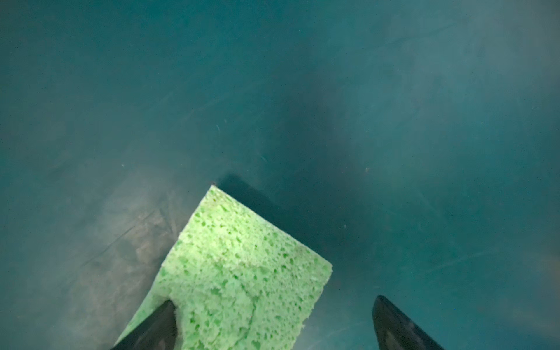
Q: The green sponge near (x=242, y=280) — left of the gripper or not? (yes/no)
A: yes
